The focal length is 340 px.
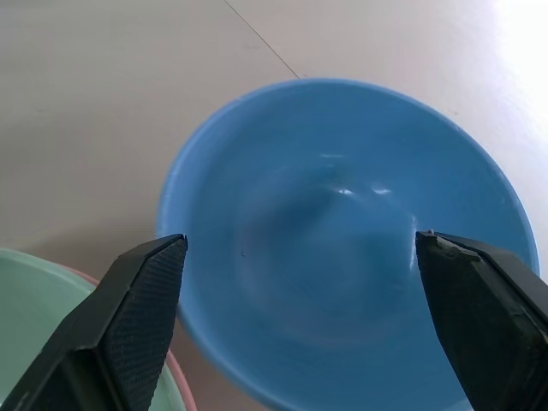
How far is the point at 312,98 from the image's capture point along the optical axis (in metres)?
0.143

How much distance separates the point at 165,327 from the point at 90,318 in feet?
0.084

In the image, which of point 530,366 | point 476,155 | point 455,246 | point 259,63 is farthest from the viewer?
point 259,63

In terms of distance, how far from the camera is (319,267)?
0.163 metres

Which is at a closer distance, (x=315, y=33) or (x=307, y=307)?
(x=307, y=307)

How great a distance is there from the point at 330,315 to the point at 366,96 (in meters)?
0.099

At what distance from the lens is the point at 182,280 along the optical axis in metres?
0.107

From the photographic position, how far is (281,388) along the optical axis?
97 millimetres

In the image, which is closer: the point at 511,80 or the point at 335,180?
the point at 335,180

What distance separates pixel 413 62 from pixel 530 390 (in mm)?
263

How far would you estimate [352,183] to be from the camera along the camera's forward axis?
0.175 meters

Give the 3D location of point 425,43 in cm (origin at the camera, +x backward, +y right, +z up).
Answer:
(-28.2, 13.1, 13.8)

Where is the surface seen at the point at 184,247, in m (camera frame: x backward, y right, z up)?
(-0.099, -0.025, -0.012)

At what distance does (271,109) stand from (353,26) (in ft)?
0.612

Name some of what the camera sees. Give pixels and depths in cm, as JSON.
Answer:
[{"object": "blue bowl", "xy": [342, 248], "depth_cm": 16.9}]

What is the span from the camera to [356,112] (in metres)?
0.152

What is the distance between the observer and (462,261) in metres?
0.076

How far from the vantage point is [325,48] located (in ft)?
0.840
